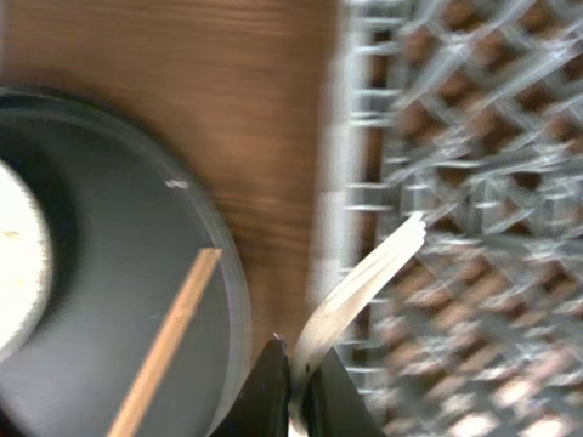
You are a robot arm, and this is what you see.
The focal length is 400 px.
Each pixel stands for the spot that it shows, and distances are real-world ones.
point-to-point distance the spot at pixel (55, 266)–the spot at pixel (428, 24) ... 34 cm
depth reading for the spot at pixel (55, 266) ... 31 cm
the spot at pixel (556, 344) camera distance ... 28 cm
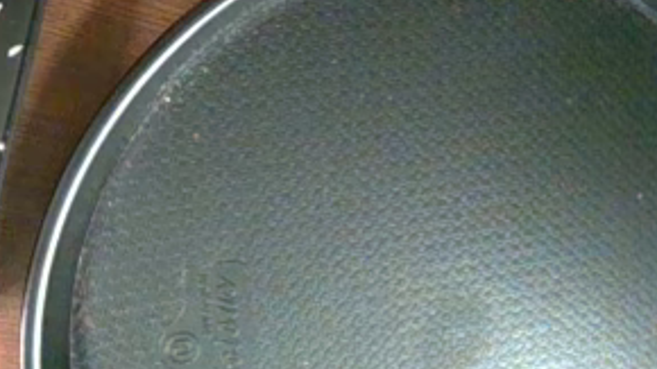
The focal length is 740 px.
point-to-point distance the spot at pixel (259, 30)–the spot at pixel (653, 216) ... 20 cm
depth reading for the spot at pixel (538, 306) ... 34 cm
the spot at pixel (653, 216) camera distance ... 34 cm
